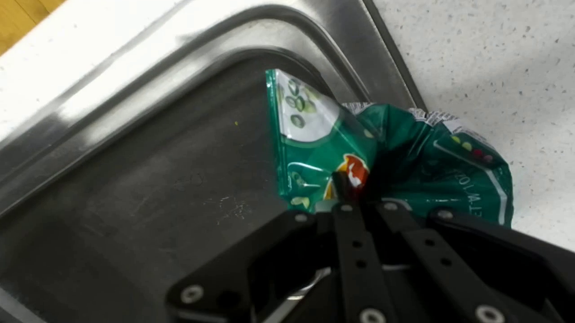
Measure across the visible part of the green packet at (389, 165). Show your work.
True size ~ 11.1 cm
Endpoints: (273, 135), (512, 197)
Size in pixels = sqrt((512 - 273)**2 + (197 - 135)**2) = 247 px
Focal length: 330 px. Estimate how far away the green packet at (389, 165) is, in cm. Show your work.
Distance = focal length * true size / size in pixels = 330 * 11.1 / 247 = 14.8 cm
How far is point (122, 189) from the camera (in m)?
0.405
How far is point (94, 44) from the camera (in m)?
0.212
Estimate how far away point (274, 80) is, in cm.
16.1
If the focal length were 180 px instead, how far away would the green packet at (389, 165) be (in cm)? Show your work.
Distance = focal length * true size / size in pixels = 180 * 11.1 / 247 = 8.1 cm
